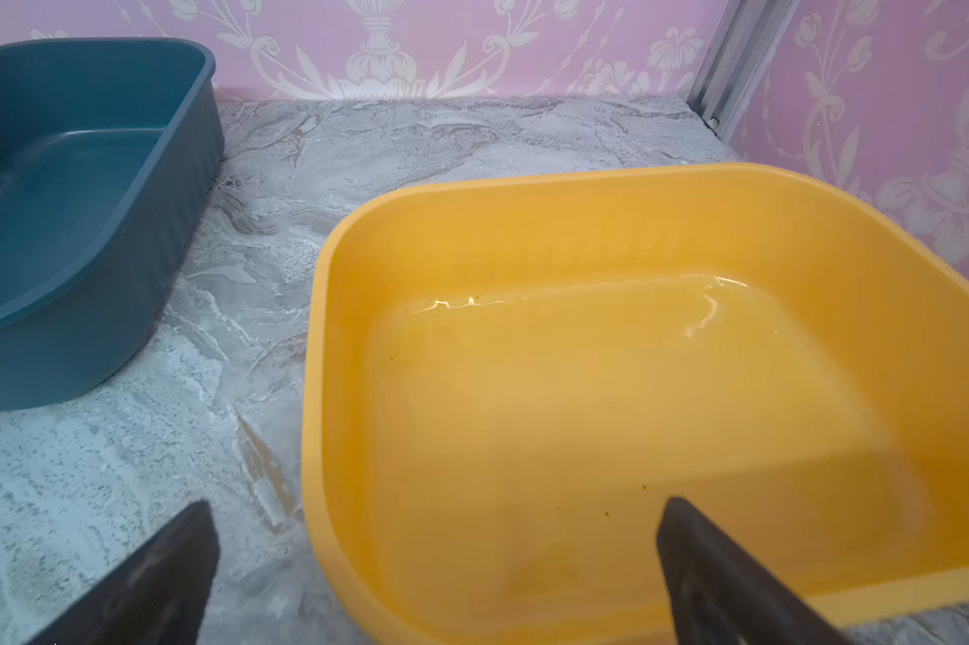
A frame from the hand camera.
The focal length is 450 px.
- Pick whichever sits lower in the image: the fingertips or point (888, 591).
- Point (888, 591).
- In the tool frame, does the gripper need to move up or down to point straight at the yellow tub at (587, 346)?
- Down.
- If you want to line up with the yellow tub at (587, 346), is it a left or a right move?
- Right.
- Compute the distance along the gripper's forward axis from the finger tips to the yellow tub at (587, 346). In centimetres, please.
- 12.3 centimetres.
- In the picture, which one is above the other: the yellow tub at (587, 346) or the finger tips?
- The yellow tub at (587, 346).
